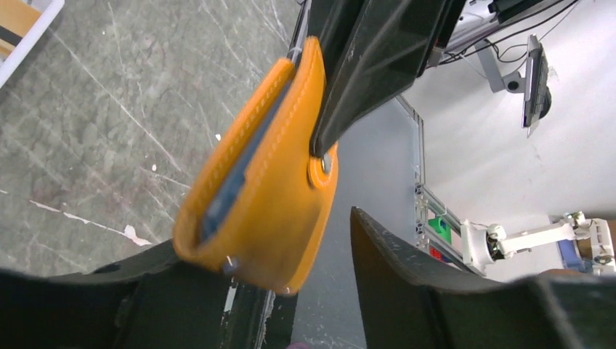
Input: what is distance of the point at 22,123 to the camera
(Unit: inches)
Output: Maybe 12 in.
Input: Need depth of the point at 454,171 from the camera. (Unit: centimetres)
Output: Close to 163 cm.
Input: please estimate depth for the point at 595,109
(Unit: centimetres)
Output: It's roughly 115 cm from the lens.
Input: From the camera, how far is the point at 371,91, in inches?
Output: About 6 in from the camera.
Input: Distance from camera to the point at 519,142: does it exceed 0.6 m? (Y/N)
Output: Y
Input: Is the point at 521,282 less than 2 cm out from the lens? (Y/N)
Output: N
